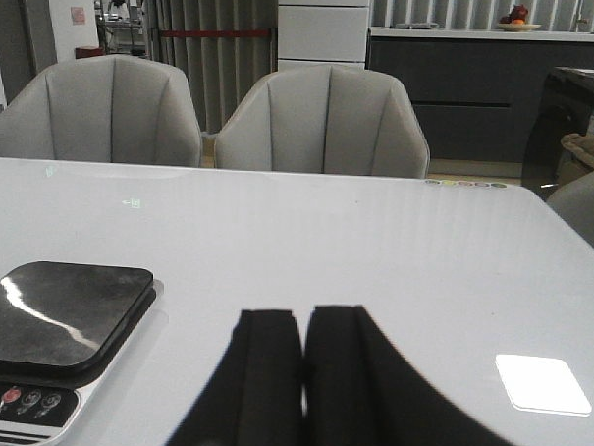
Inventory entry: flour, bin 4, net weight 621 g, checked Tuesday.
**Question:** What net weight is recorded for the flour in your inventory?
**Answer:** The recorded net weight of the flour is 621 g.

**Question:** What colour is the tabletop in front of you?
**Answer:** The tabletop is white.

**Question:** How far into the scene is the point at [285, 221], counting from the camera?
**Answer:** 68.8 cm

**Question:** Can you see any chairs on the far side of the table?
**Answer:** Yes, there are chairs on the far side of the table.

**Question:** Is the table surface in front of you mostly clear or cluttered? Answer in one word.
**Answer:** Clear

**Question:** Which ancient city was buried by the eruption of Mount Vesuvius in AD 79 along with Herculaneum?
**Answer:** Pompeii

